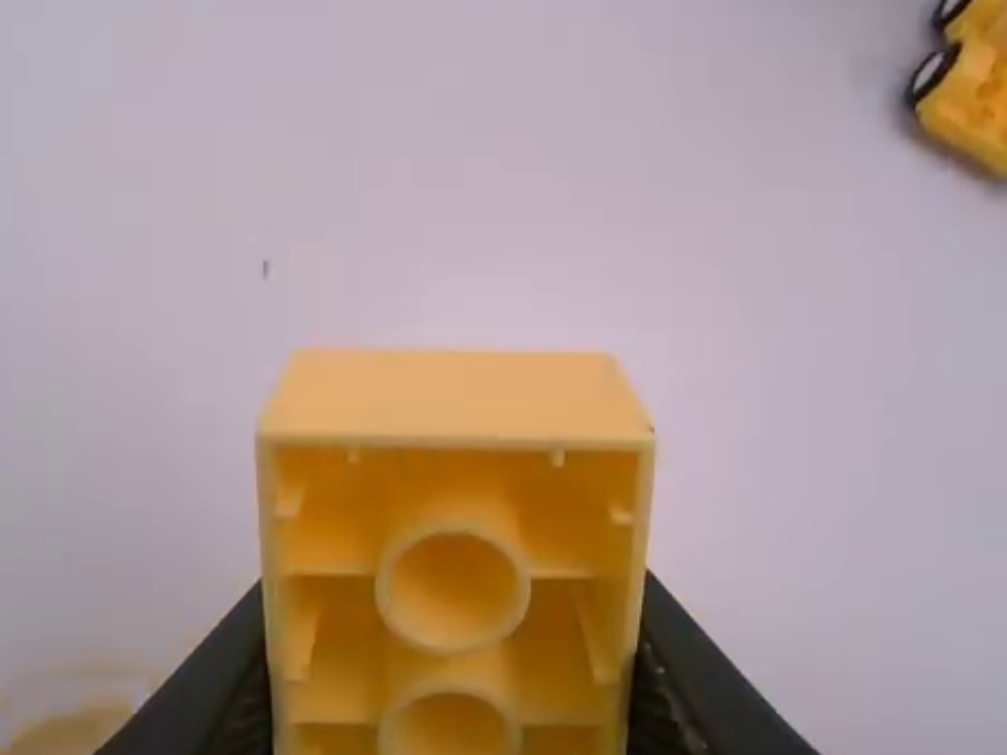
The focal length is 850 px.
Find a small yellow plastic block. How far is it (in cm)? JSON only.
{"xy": [455, 501], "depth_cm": 7.1}
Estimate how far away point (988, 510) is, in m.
0.284
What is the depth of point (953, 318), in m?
0.310
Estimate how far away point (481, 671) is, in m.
0.075
